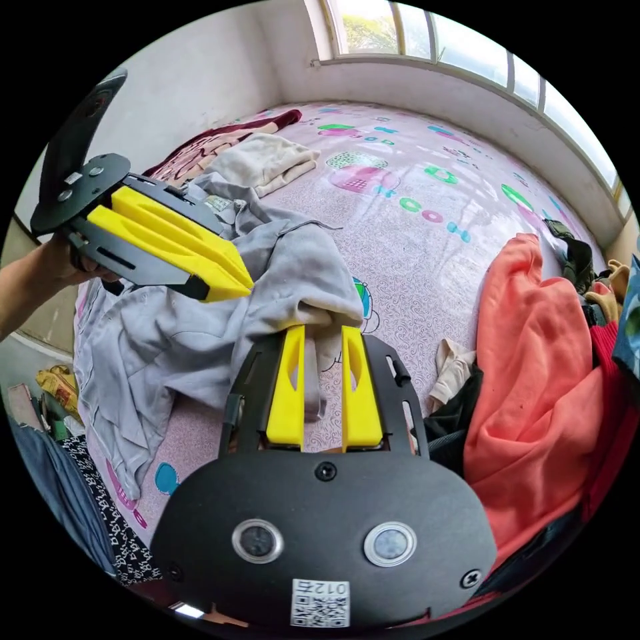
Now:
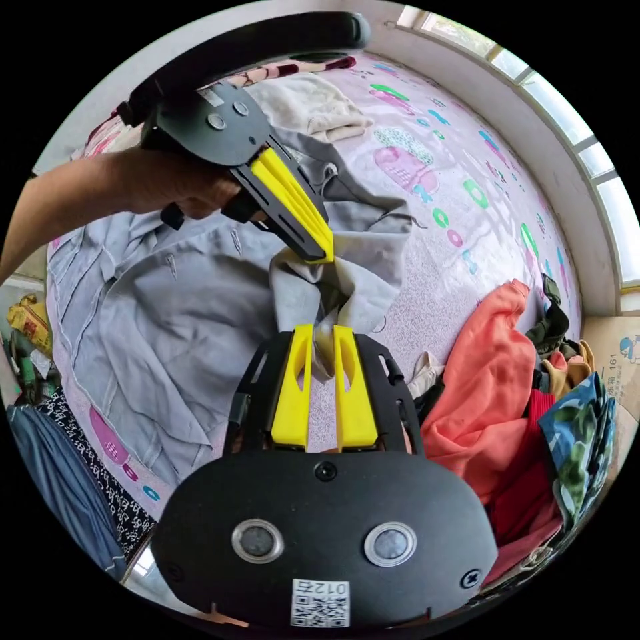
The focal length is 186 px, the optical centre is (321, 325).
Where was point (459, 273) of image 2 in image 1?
[451, 245]
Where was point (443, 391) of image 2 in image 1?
[482, 379]
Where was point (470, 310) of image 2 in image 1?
[481, 279]
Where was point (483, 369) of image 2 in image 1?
[523, 332]
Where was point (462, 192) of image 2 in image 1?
[425, 177]
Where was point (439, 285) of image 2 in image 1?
[431, 262]
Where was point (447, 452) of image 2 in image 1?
[513, 458]
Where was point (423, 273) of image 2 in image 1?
[408, 257]
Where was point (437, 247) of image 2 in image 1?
[415, 229]
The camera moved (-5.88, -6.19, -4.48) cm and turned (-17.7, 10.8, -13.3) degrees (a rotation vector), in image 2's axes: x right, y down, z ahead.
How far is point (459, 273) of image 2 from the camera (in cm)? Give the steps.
In image 1: (451, 245)
Lens distortion: too large to triangulate
Estimated depth ≈ 29.0 cm
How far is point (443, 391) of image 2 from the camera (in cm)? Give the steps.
In image 1: (482, 379)
Lens distortion: too large to triangulate
Estimated depth ≈ 24.3 cm
